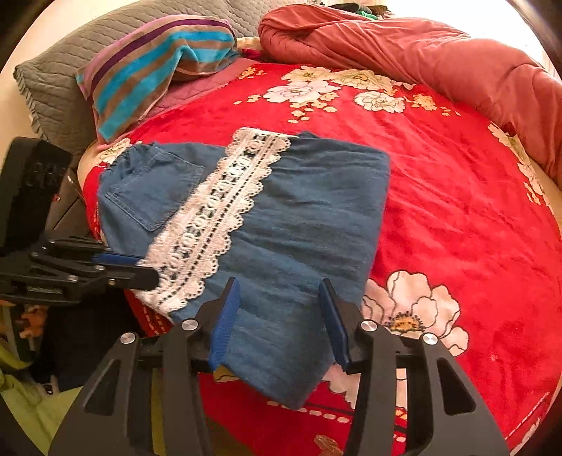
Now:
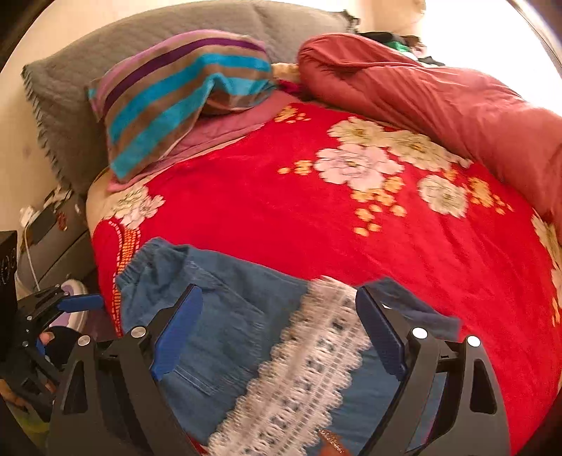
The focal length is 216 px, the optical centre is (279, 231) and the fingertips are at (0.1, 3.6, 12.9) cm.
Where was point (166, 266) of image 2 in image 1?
[138, 156]
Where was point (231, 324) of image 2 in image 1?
[179, 179]
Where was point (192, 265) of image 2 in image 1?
[155, 149]
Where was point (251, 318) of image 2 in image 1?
[195, 172]
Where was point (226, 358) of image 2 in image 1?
[171, 202]
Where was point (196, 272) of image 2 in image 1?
[158, 152]
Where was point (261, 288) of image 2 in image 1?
[203, 153]
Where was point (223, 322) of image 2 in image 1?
[174, 180]
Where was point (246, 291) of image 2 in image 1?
[192, 156]
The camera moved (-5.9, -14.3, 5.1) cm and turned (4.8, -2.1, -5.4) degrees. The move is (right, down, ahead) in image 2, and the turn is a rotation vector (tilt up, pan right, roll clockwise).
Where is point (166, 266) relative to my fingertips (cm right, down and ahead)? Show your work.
Match in image 1: (138, 156)
Lens distortion: too large to triangulate
Depth: about 21.0 cm
Right of the camera: about -12.2 cm
Down from the camera: about 3.8 cm
From the fingertips = (right, down, depth) - fingertips = (-12.2, 3.8, 21.0) - (0.1, 3.6, 12.9) = (-12.3, 0.2, 8.1) cm
Would closing now pinch that exact spot? no
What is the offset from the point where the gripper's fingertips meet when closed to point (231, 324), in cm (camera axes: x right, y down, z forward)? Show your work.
Match in image 1: (179, 179)
Lens distortion: too large to triangulate
Depth: about 19.2 cm
Right of the camera: about -4.6 cm
Down from the camera: about 9.0 cm
From the fingertips = (right, down, depth) - fingertips = (-4.6, 9.0, 19.2) - (0.1, 3.6, 12.9) = (-4.7, 5.4, 6.3) cm
Would closing now pinch that exact spot? no
